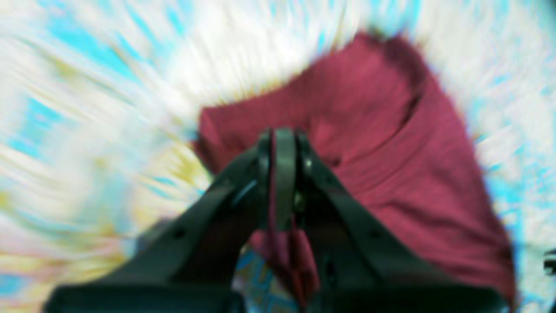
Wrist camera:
point <511, 99> compared to point <13, 271>, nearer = point <13, 271>
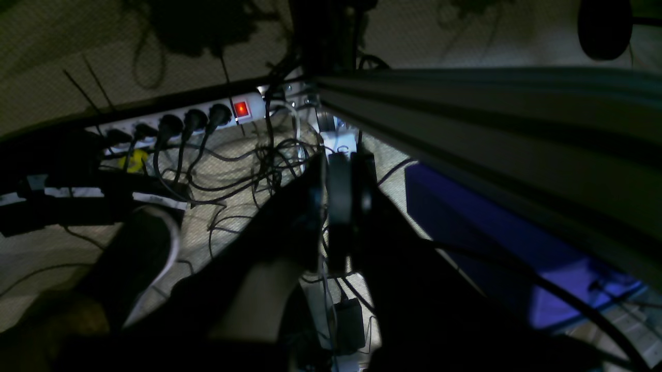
the white power strip at <226, 103> compared to point <428, 47>, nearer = white power strip at <226, 103>
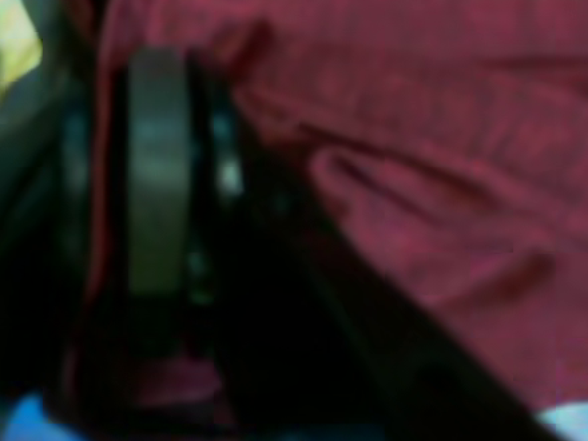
point <447, 72> compared to point <390, 404>, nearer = point <390, 404>
